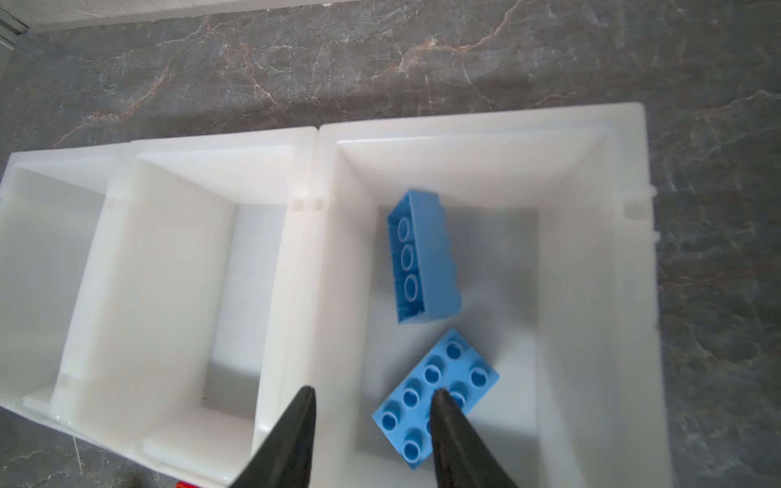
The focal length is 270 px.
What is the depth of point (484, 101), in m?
0.187
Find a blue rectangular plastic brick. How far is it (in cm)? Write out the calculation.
Pixel: (454, 368)
Endpoints: (392, 444), (476, 351)
Size in the image = √((476 − 392)² + (444 − 351)²) = 125 px
Real size ≈ 6.2 cm
Distance from the camera = focal length × real size / size in the image = 270 × 6.2 / 125 = 13.4 cm
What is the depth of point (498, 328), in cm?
15.7
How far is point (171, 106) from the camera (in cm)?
27.6
